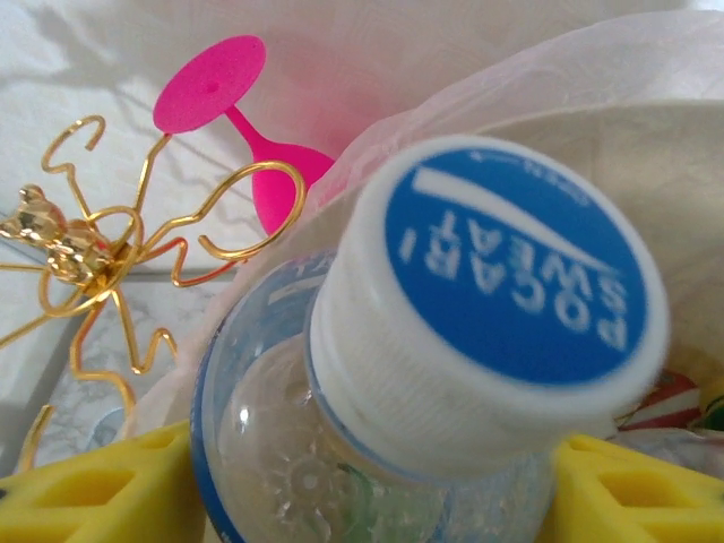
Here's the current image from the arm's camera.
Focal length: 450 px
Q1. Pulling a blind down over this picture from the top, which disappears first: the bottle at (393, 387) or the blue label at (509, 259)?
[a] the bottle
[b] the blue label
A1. [b] the blue label

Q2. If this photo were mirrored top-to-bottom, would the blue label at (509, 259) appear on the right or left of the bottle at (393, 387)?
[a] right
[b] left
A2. [a] right

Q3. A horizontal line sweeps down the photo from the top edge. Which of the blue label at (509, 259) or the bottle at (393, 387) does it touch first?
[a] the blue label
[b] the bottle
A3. [a] the blue label

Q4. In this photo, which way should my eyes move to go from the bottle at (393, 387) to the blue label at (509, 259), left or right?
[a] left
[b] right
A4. [b] right

